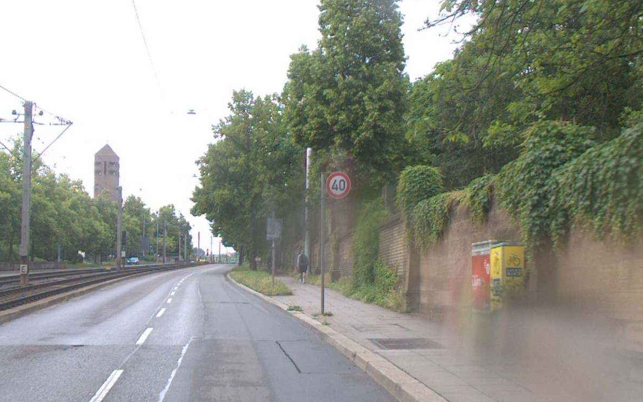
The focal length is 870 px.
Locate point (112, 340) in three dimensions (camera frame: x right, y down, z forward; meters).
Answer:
(-3.43, 2.18, 13.99)

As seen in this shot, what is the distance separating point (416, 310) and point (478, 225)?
16.4ft

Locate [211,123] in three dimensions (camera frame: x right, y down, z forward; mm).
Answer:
(-10057, -6782, 79374)

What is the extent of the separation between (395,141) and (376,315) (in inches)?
1009

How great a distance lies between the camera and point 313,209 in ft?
168

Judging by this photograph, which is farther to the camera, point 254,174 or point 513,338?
point 254,174

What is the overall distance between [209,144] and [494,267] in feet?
220

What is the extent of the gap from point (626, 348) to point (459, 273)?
24.5ft

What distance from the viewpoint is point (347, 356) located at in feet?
39.7

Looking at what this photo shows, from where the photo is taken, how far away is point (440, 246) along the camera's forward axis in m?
18.8

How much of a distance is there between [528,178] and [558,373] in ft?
9.91

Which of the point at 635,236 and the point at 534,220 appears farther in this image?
the point at 534,220

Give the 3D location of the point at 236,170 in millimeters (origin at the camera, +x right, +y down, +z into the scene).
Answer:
(-7624, -2598, 77638)

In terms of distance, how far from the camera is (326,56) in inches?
1773

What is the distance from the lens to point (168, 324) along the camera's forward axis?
17.0m

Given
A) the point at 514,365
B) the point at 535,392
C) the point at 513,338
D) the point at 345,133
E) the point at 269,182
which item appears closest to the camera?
the point at 535,392

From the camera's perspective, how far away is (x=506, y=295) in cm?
1223

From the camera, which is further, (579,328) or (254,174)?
(254,174)

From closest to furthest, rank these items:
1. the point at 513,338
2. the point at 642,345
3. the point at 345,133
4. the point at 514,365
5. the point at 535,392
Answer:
1. the point at 535,392
2. the point at 642,345
3. the point at 514,365
4. the point at 513,338
5. the point at 345,133

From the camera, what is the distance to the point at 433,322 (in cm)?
1670

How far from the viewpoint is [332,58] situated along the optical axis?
4349cm

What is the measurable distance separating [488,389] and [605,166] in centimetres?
286

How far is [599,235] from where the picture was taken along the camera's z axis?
10.3m
